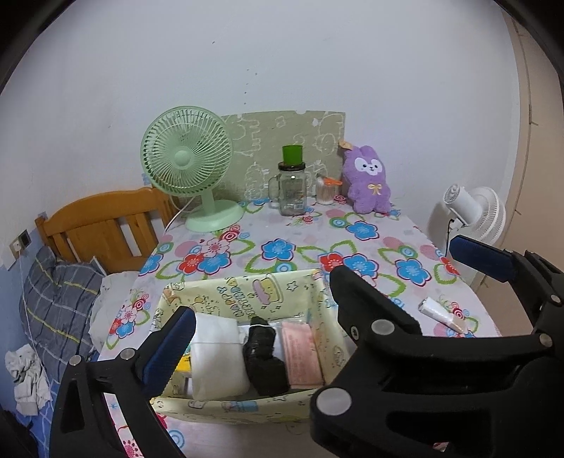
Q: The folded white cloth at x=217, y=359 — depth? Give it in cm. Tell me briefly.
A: Depth: 18.5 cm.
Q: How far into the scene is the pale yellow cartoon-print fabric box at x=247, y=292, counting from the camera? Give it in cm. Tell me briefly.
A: Somewhere near 25.9 cm.
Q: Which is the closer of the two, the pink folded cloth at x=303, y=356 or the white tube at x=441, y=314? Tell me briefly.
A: the pink folded cloth
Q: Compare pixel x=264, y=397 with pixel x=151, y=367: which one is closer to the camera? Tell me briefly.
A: Looks like pixel x=151, y=367.
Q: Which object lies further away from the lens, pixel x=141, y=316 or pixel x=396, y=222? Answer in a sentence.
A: It would be pixel x=396, y=222.
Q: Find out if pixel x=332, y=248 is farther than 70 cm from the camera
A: No.
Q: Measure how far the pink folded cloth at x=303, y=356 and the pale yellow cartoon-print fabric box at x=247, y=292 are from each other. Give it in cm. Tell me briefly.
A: approx 10.2 cm
